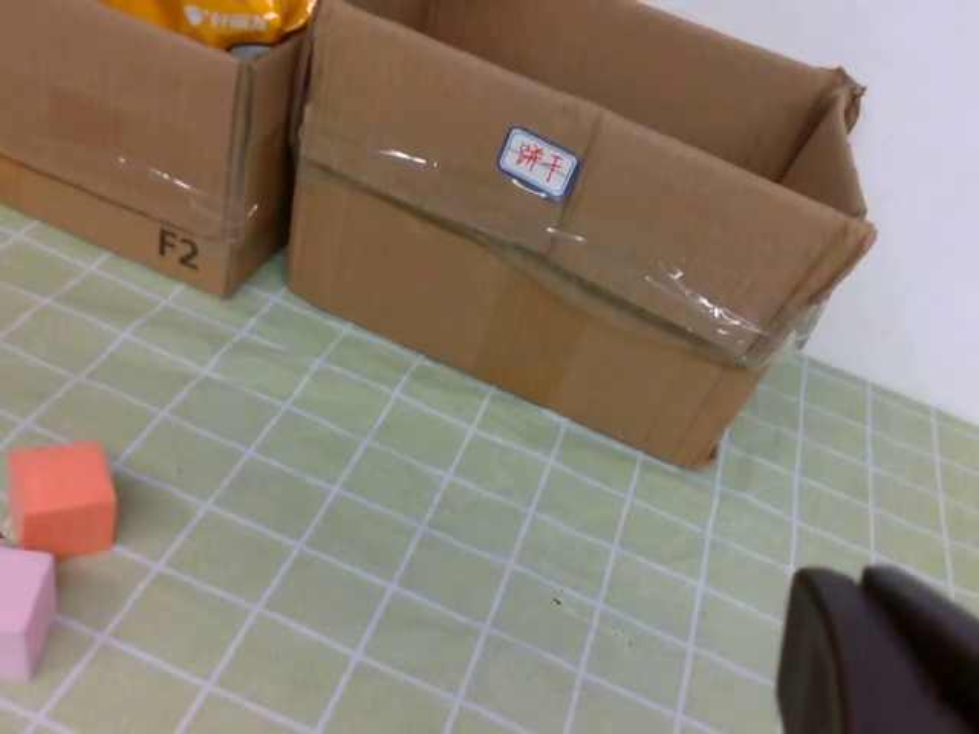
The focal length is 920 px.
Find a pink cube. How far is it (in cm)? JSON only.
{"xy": [28, 595], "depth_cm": 35.0}
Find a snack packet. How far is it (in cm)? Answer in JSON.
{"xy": [222, 23], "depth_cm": 48.3}
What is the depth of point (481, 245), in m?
0.498
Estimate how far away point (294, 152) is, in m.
0.520
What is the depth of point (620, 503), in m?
0.521
